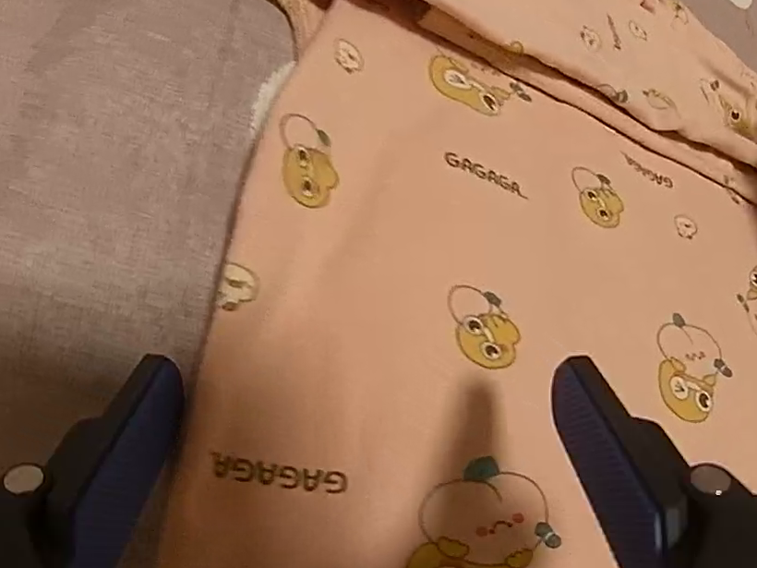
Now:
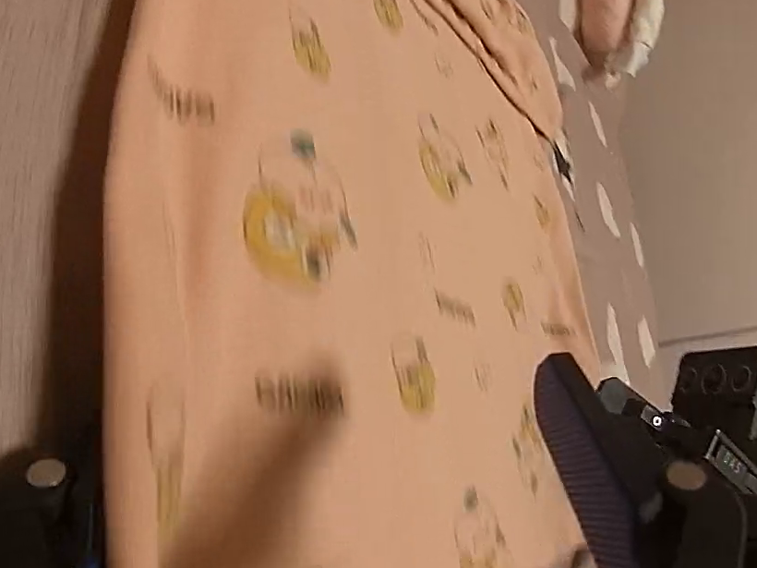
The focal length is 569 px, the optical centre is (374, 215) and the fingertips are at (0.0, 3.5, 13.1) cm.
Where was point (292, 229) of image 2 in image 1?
out of view
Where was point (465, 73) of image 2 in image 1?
[717, 221]
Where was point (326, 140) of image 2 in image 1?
[514, 442]
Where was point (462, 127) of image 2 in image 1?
[718, 303]
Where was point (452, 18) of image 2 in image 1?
[689, 154]
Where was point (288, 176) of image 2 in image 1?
[460, 521]
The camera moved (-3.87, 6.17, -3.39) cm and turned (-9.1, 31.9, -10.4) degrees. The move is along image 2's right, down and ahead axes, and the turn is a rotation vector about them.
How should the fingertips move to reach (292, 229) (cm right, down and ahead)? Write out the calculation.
Match in image 1: out of view, so can't triangulate
Estimated depth ≈ 15.6 cm
Right of the camera = (x - centre x) * depth / focal length = (292 - 374) * 15.6 / 569 = -2.2 cm
Down from the camera = (y - centre y) * depth / focal length = (229 - 215) * 15.6 / 569 = 0.4 cm
From the fingertips = (right, down, depth) - fingertips = (-2.2, 0.4, 15.6) - (0.0, 3.5, 13.1) = (-2.2, -3.1, 2.5) cm
Between the fingers? no
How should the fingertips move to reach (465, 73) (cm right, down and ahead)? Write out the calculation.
Match in image 1: (717, 221)
Lens distortion: too large to triangulate
Estimated depth ≈ 33.2 cm
Right of the camera ≈ 5.5 cm
Down from the camera ≈ -8.6 cm
From the fingertips = (right, down, depth) - fingertips = (5.5, -8.6, 33.2) - (0.0, 3.5, 13.1) = (5.5, -12.1, 20.1) cm
Between the fingers? no
